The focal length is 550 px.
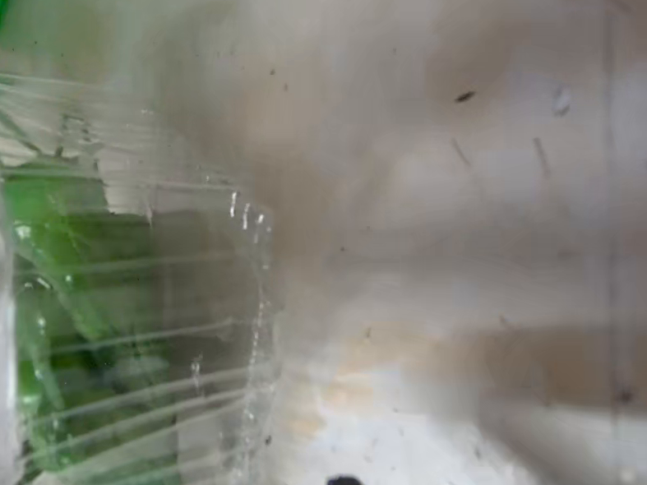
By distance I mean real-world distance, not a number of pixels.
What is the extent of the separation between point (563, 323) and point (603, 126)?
0.030m

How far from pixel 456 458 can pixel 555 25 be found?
0.075m

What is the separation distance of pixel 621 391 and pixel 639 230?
23mm

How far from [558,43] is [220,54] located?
82 mm

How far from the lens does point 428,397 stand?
12.4 cm

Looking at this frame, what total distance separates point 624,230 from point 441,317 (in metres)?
0.034

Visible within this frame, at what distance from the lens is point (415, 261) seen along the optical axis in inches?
4.73

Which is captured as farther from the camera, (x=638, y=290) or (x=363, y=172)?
(x=363, y=172)

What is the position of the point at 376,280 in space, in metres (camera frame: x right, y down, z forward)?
(0.009, 0.007, 0.127)

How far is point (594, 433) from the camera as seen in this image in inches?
4.13

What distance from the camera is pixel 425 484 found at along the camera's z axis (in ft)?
0.420

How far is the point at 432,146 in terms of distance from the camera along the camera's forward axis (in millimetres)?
113

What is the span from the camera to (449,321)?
11.7cm

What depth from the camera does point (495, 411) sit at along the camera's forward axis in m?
0.115

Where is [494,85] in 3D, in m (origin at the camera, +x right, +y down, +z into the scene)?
(0.027, -0.025, 0.104)

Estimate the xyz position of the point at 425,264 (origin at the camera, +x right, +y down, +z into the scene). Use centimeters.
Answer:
(1.8, 0.4, 11.9)

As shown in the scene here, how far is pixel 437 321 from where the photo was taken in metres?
0.119

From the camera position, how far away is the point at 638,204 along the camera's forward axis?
0.311 ft
